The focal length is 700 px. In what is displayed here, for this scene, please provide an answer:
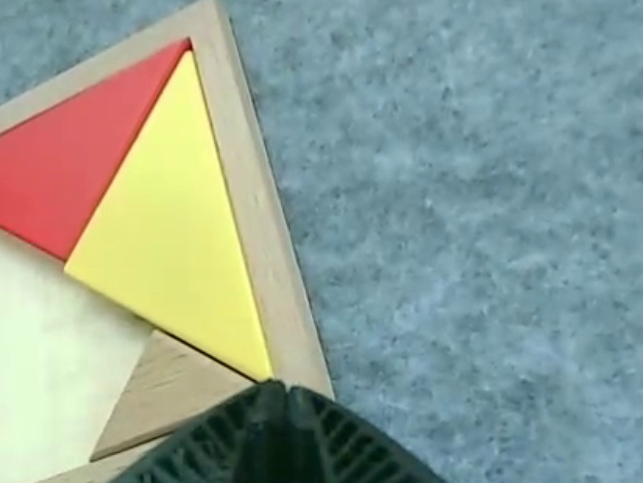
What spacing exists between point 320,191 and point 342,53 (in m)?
0.038

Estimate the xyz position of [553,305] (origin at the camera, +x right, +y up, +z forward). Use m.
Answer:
(0.048, -0.013, 0.144)

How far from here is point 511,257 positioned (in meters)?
0.150

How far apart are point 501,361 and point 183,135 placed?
96mm

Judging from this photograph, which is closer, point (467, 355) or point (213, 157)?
point (467, 355)

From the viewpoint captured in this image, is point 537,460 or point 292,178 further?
point 292,178

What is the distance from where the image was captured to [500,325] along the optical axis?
5.78 inches

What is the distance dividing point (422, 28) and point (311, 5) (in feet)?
0.108

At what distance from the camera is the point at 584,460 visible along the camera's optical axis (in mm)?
133

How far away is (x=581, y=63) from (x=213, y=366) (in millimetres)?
107

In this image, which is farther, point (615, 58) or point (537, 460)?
point (615, 58)

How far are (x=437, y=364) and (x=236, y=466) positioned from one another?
0.194ft

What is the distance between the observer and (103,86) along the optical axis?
0.196 meters

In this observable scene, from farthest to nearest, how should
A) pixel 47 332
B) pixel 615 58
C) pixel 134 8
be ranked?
pixel 134 8 > pixel 47 332 > pixel 615 58

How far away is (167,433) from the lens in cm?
15.9

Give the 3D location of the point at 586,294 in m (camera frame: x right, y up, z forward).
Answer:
(0.054, -0.011, 0.143)

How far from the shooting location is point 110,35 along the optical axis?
0.214 meters

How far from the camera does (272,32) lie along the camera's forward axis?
0.192 metres

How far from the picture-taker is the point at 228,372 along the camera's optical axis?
0.155 meters

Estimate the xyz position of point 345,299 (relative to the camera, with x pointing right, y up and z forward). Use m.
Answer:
(0.006, -0.013, 0.161)

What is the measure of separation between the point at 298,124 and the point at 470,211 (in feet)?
0.167

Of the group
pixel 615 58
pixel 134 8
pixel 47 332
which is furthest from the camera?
pixel 134 8

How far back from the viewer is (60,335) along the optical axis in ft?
0.602
